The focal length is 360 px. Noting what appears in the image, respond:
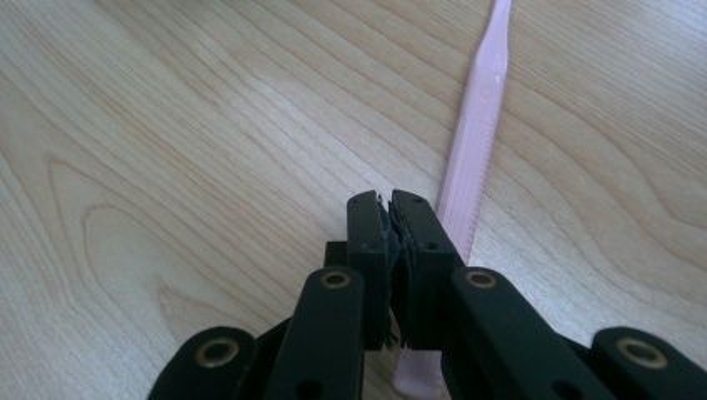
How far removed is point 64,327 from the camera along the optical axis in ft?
0.38

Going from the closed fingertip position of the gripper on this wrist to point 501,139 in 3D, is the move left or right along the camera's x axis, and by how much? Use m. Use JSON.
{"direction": "right", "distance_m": 0.042}

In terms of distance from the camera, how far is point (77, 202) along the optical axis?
0.423ft

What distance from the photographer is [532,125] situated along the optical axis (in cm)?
12.4

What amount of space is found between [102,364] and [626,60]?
20.2cm

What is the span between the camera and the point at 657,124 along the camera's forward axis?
120mm

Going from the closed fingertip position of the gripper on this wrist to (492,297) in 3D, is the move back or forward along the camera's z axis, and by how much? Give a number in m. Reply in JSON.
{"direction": "back", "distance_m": 0.048}

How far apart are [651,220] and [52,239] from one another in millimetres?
196

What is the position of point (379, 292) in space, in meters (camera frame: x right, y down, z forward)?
(0.005, 0.019, 0.072)

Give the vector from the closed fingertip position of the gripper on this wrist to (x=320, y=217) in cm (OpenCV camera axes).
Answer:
(-1.9, -0.1, 0.7)

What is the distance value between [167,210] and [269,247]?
39 millimetres

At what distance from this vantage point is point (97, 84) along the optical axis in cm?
14.6

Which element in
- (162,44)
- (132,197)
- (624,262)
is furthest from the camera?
(162,44)

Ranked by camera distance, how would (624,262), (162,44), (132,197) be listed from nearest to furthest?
(624,262) → (132,197) → (162,44)

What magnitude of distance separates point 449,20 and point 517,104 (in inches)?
1.74

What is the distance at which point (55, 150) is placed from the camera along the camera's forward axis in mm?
137

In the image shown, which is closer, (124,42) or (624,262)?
(624,262)

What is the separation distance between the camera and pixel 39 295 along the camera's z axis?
0.12 metres

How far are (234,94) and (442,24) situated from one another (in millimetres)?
85

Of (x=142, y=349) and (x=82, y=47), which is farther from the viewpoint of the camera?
(x=82, y=47)

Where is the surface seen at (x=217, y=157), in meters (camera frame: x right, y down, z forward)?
(-0.049, -0.015, 0.130)

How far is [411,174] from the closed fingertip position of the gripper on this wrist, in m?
0.02

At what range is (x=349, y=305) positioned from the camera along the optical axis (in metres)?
0.06

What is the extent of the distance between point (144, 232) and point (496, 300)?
113 mm

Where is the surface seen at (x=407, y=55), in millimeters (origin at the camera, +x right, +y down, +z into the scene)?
(21, -55, 138)

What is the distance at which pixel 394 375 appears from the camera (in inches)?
3.32

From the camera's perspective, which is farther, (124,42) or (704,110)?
(124,42)
